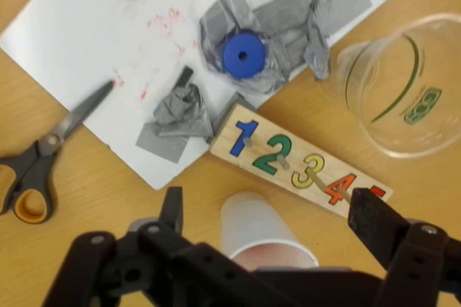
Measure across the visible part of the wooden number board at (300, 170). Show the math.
Real span ~ 5.5 cm
Endpoints: (289, 191), (314, 145)
Span in the image = sqrt((314 - 289)**2 + (191 - 145)**2) = 52 px
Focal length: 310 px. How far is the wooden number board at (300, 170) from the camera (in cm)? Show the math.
Distance = focal length * real span / span in the image = 310 * 5.5 / 52 = 32.8 cm
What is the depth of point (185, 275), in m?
0.090
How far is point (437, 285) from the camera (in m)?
0.082
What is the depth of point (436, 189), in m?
0.367
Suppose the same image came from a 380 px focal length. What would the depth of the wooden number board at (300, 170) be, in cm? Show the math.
Distance = focal length * real span / span in the image = 380 * 5.5 / 52 = 40.2 cm
